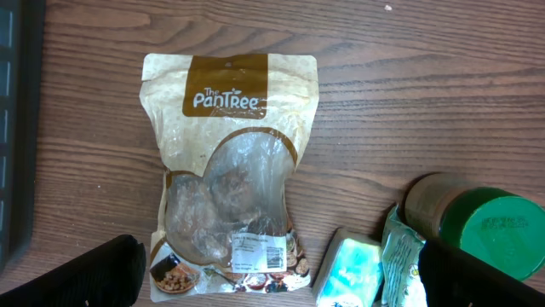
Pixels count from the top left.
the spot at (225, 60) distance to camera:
0.246 meters
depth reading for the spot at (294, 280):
0.261 meters
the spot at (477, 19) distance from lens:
0.254 meters
